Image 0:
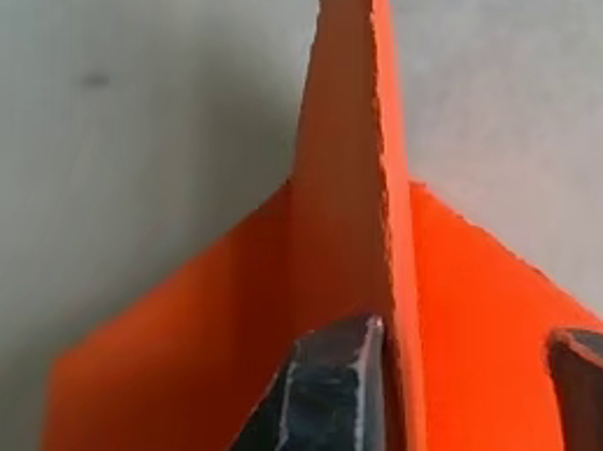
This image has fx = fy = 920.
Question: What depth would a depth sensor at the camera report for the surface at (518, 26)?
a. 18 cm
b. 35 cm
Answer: a

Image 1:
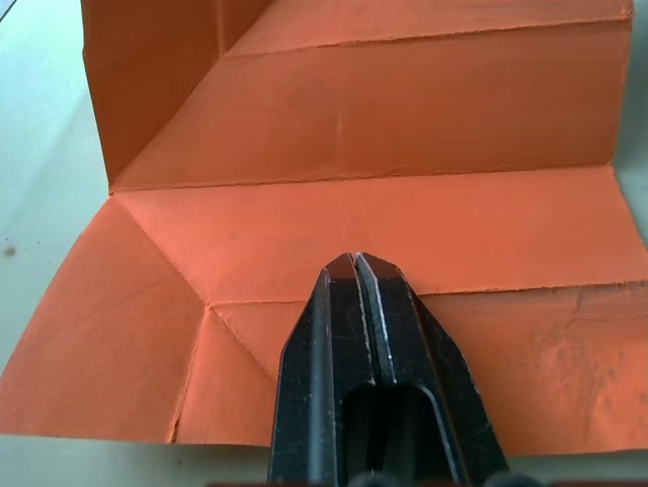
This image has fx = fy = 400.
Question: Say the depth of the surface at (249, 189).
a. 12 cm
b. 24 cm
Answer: a

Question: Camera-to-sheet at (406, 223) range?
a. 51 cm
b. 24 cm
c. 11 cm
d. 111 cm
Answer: c

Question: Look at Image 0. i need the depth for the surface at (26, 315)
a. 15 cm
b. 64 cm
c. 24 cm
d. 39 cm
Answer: a

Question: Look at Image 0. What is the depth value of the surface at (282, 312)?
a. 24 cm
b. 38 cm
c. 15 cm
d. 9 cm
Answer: c

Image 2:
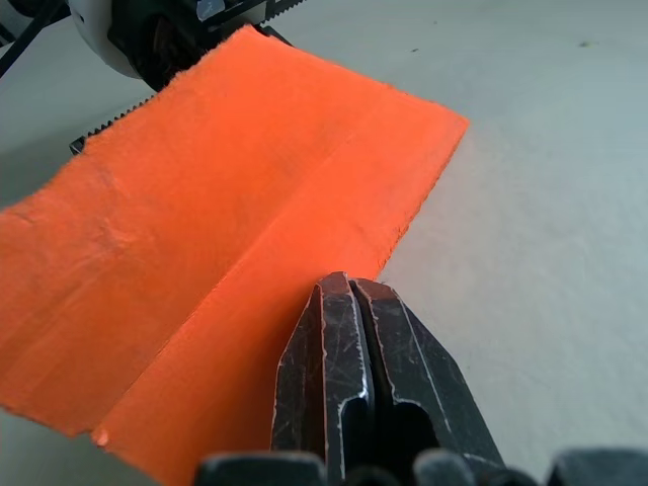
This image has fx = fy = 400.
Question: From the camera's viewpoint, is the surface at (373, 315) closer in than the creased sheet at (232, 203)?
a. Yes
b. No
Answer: a

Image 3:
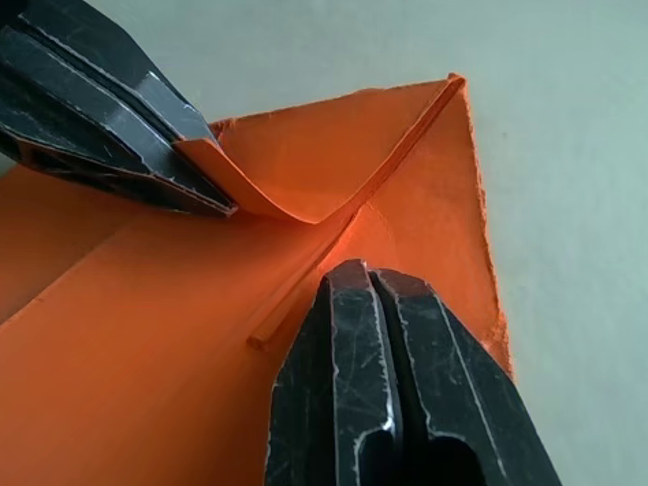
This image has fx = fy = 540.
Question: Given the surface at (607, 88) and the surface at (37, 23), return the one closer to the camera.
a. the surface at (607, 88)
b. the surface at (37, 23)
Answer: b

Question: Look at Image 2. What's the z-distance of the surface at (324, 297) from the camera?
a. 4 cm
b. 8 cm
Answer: b

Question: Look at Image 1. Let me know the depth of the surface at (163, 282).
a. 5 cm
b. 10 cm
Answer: b

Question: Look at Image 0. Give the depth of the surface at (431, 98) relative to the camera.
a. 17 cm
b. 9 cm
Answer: a

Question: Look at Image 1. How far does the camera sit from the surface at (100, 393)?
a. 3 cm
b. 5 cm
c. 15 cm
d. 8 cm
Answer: d

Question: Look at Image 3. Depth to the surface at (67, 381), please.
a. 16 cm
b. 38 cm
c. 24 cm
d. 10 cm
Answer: d

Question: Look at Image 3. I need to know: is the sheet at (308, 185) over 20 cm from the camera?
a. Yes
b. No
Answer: b

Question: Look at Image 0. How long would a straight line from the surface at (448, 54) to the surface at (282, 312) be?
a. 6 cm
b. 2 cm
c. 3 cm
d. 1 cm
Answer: a

